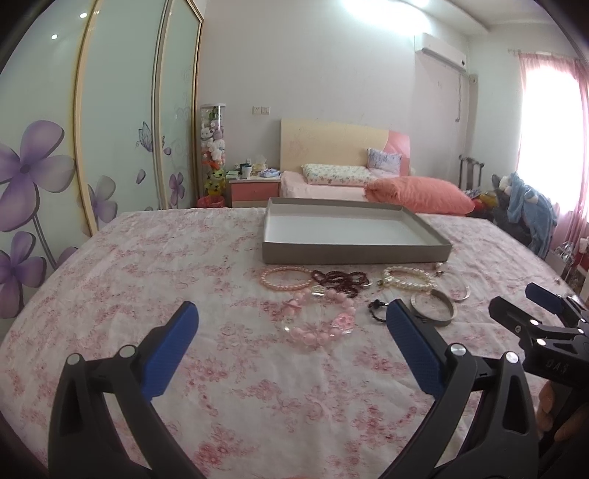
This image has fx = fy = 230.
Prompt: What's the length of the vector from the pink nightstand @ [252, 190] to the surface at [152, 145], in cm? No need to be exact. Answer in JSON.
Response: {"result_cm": 101}

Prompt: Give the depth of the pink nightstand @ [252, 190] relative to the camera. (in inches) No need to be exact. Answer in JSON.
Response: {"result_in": 80}

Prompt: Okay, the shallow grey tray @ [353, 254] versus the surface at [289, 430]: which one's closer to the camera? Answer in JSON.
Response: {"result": "surface at [289, 430]"}

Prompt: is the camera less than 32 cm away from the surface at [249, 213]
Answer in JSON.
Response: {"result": false}

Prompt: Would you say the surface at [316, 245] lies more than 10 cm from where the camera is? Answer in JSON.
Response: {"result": true}

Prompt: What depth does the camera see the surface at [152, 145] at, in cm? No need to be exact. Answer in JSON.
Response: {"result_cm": 122}

